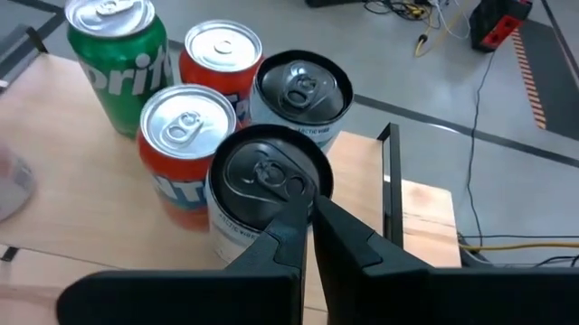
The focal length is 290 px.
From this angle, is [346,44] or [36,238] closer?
[36,238]

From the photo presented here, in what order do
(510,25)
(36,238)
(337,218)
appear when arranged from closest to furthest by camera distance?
1. (337,218)
2. (36,238)
3. (510,25)

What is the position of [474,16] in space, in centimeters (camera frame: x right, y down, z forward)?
(154.8, -118.6, 241.5)

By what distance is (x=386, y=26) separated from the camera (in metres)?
2.227

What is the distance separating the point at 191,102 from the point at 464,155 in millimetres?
1885

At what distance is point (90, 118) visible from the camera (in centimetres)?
29.4

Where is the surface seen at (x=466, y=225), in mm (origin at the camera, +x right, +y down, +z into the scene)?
(904, 335, 1479)

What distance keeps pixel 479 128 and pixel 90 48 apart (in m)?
2.140

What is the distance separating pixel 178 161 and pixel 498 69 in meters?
2.715

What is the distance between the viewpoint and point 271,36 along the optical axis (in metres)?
1.922

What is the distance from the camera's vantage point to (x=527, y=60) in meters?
2.339

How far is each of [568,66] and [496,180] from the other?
1.602 meters

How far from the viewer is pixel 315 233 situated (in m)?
0.096

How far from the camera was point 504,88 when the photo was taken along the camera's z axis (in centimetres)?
210.6

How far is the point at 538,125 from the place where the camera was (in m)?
1.975

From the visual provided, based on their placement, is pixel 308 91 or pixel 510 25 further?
pixel 510 25

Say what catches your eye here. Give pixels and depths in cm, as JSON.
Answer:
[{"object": "red can", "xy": [222, 54], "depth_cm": 20.8}, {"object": "shelf", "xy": [412, 212], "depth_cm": 47.9}, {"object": "green can", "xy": [116, 49], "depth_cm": 20.1}]

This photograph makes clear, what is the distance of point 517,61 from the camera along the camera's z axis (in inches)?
90.91
